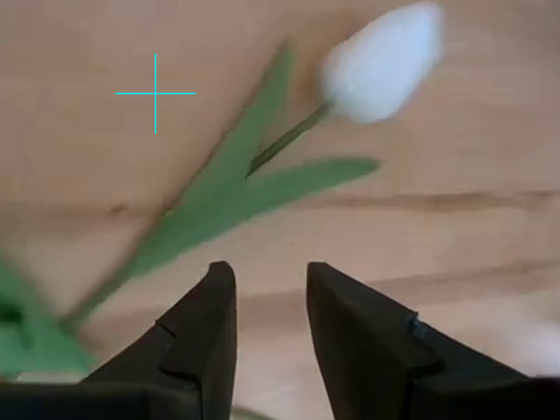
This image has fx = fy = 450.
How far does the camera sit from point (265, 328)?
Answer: Maybe 227 millimetres.
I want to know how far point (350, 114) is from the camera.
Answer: Roughly 192 millimetres from the viewpoint.
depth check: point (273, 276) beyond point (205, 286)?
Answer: Yes.
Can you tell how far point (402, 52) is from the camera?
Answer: Somewhere near 173 millimetres.
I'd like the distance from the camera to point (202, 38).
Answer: The camera is 155 millimetres from point (202, 38).
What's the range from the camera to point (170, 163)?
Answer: 170 millimetres from the camera.
